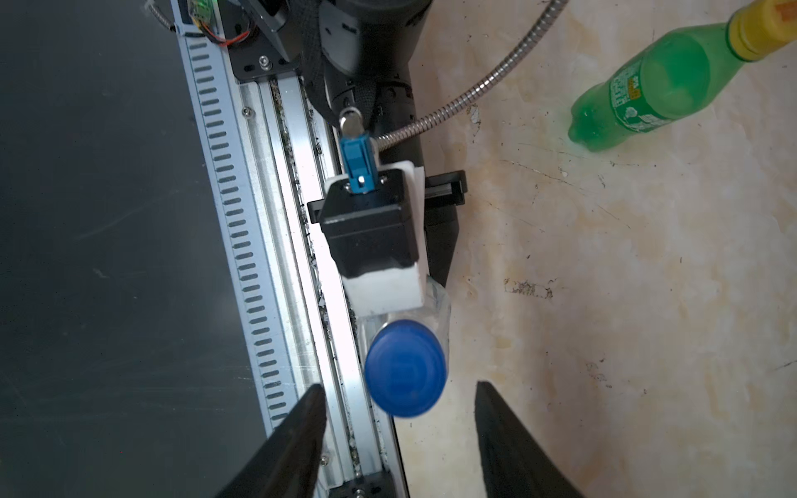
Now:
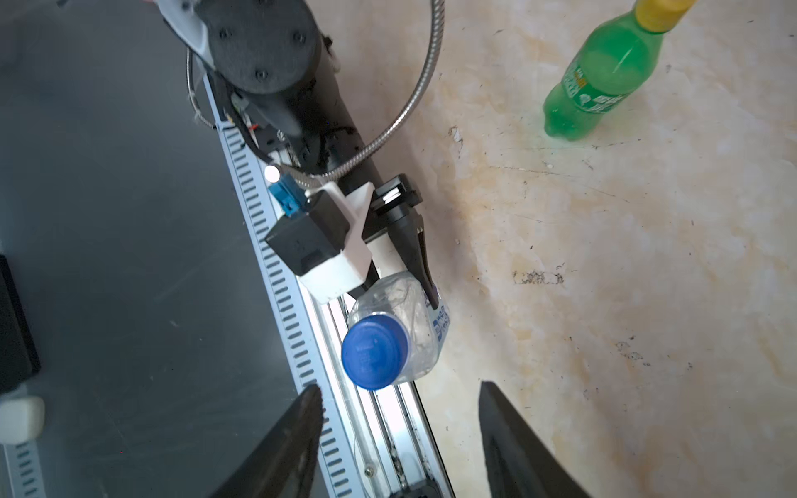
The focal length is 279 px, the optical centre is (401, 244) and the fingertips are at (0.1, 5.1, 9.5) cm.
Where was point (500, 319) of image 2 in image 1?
[483, 325]
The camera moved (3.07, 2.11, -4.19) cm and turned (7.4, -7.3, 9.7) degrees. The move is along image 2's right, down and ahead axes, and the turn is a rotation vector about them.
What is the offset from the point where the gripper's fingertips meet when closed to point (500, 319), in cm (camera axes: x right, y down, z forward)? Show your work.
Match in image 1: (483, 325)
Lens distortion: small
With the camera's turn undone = (483, 325) rotated by (-7.4, 7.3, -9.7) degrees = (545, 351)
Disparity in x = 545 - 500 = 45 px
Pixels from centre = 545 - 401 = 144 px
Depth = (focal length * move right - pixels from centre * move ahead) / disparity = (279 * 3.07 - 144 * (-4.19)) / 45 = (856.53 - (-603.36)) / 45 = 1459.89 / 45 = 32.4 cm
Right of the camera ~ 11.5 cm
Down from the camera ~ 8.1 cm
Offset = (right, down, depth) - fingertips = (11.5, 8.1, 32.4) - (0.1, 5.1, 9.5) = (11.4, 3.0, 22.9) cm
Between the fingers? no
